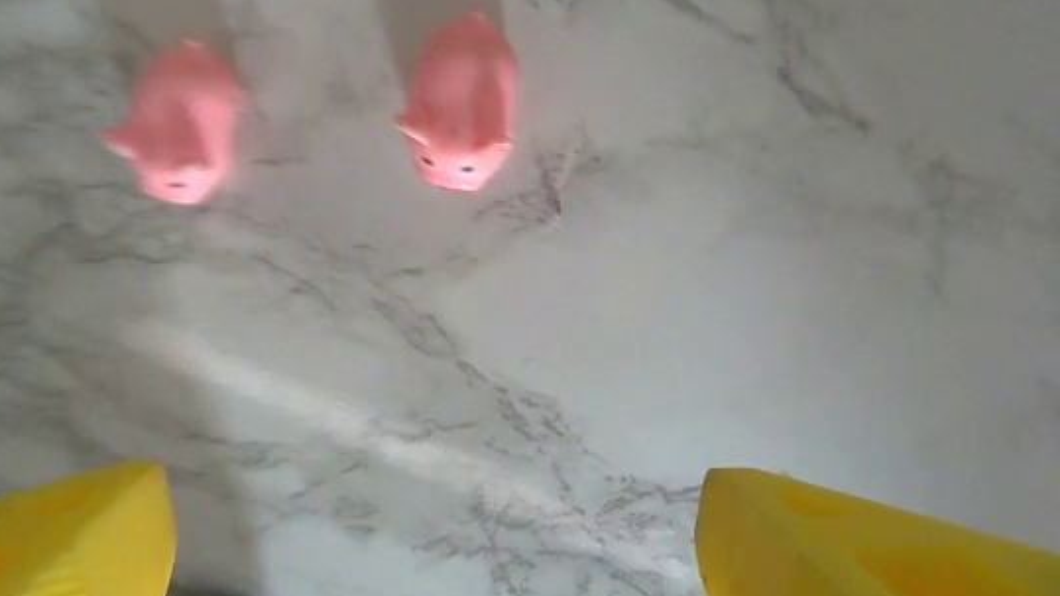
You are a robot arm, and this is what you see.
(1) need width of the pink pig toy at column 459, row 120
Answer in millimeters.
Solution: The physical width of the pink pig toy at column 459, row 120 comes out to 29 millimeters.
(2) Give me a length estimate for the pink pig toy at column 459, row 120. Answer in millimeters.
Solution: The longest measurement of the pink pig toy at column 459, row 120 is around 46 millimeters.
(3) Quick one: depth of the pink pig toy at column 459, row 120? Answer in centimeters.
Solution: The camera is separated from the pink pig toy at column 459, row 120 by 20.6 centimeters.
